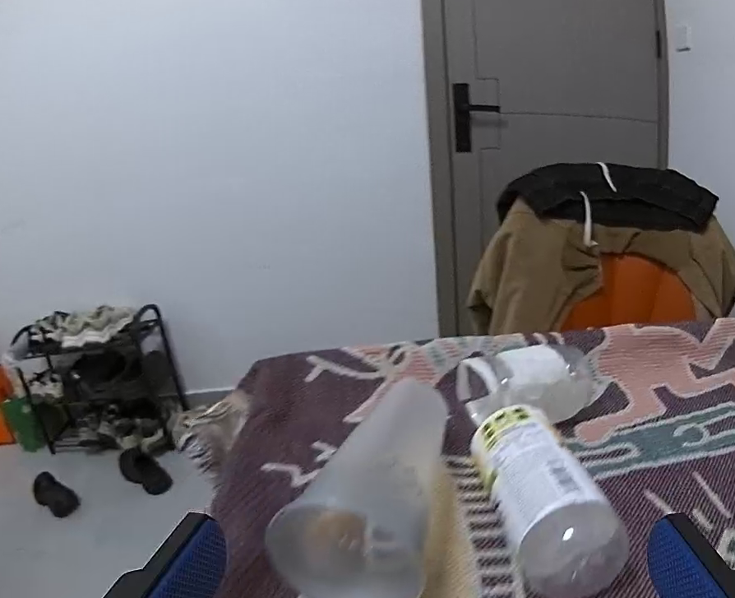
Looking at pixel (179,80) and pixel (542,280), the camera sits closer to pixel (542,280).
Looking at pixel (232,501) and pixel (403,146), the camera sits closer to pixel (232,501).
Looking at pixel (484,307) and pixel (56,111), the camera sits closer to pixel (484,307).
Pixel (459,71) is at a depth of 5 feet.
The straight-line distance between pixel (459,71) and pixel (179,80) is 3 feet.
The direct distance between pixel (232,501) and pixel (484,307) works out to 3 feet.
